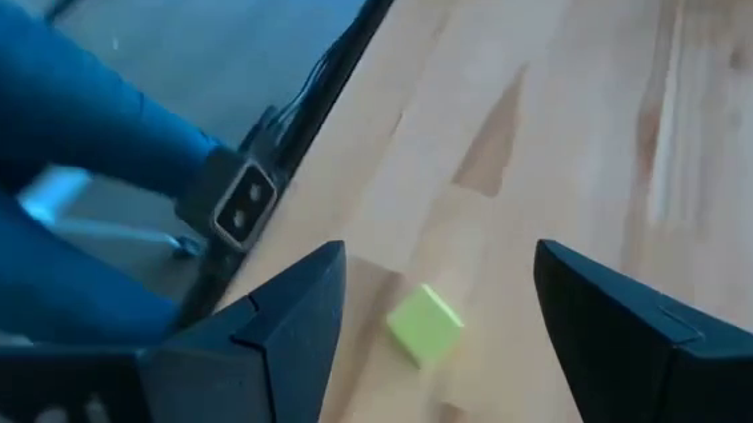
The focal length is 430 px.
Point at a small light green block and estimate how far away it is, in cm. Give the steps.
Location: (424, 322)
Edges: (404, 346), (448, 305)
Size in the image = sqrt((448 - 404)^2 + (346 - 305)^2) = 60 px
Real size ≈ 3.0 cm
Depth = focal length * real size / size in the image = 430 * 3.0 / 60 = 21.5 cm
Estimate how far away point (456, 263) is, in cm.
26.8
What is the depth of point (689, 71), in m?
0.337
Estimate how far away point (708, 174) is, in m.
0.295
